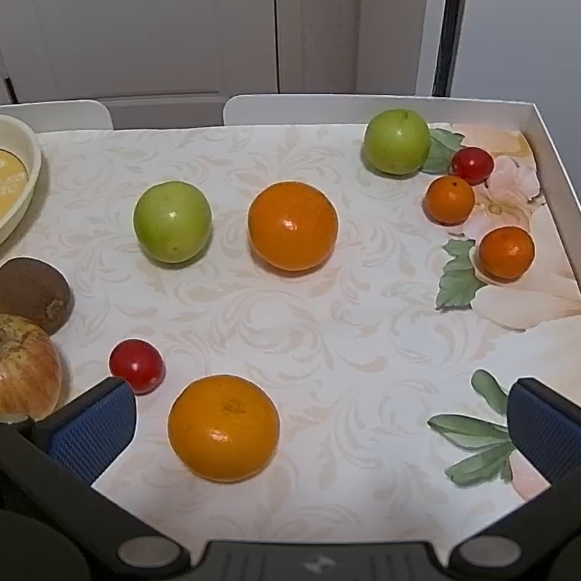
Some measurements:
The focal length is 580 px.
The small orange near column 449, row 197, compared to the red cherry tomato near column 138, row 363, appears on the right side in the image.
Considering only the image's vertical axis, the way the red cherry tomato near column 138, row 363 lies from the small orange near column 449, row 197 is down.
